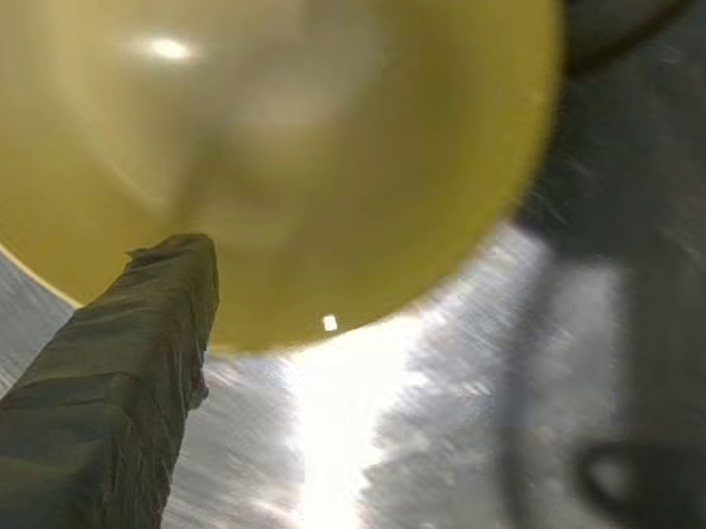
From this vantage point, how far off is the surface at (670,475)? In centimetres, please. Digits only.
21.5
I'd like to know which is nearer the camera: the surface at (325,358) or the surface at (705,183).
surface at (705,183)
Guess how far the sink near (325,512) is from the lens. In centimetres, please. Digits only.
23.6
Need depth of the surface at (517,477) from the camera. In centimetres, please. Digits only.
22.1
